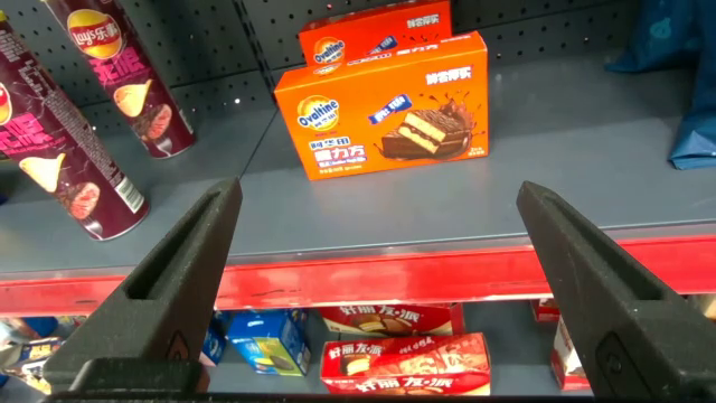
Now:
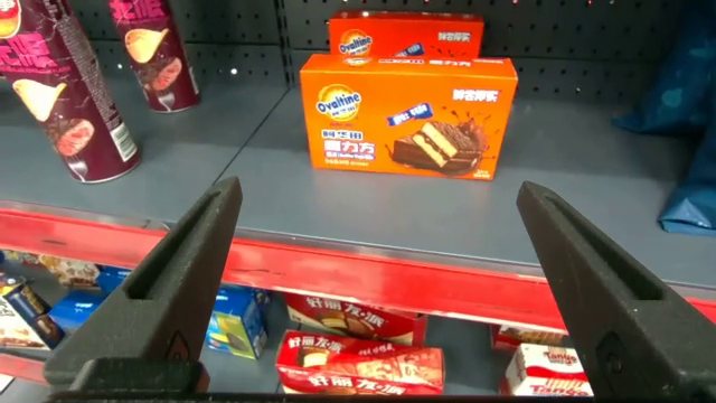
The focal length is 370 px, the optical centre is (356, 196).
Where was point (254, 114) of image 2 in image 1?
[248, 141]
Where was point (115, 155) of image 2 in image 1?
[124, 208]
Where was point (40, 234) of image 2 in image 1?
[73, 296]
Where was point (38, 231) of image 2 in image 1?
[71, 294]
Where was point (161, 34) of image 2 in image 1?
[146, 85]
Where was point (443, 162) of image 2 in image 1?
[434, 148]
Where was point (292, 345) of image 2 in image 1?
[333, 356]
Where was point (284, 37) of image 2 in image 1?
[262, 60]
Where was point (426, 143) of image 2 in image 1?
[413, 133]
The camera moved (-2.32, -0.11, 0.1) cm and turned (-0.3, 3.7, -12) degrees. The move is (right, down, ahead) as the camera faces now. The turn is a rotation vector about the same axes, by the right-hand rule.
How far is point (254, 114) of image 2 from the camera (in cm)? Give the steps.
In image 1: (248, 141)
Lens distortion: small
With the camera's turn undone = (248, 141) rotated by (0.3, -3.7, 12) degrees = (236, 114)
Shift in x = 236 - 254 = -18 px
Pixels from centre = 236 - 356 = -120 px
Depth = (focal length × move right - pixels from centre × move ahead) / shift = (370 × (-2.32) - (-120) × 0.1) / (-18) = (-858.4 - (-12)) / (-18) = -846.4 / (-18) = 47.0 cm
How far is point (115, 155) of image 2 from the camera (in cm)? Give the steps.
In image 1: (124, 208)
Lens distortion: small
With the camera's turn undone = (124, 208) rotated by (0.3, -3.7, 12) degrees = (92, 153)
Shift in x = 92 - 115 = -23 px
Pixels from centre = 92 - 356 = -264 px
Depth = (focal length × move right - pixels from centre × move ahead) / shift = (370 × (-2.32) - (-264) × 0.1) / (-23) = (-858.4 - (-26.4)) / (-23) = -832 / (-23) = 36.2 cm
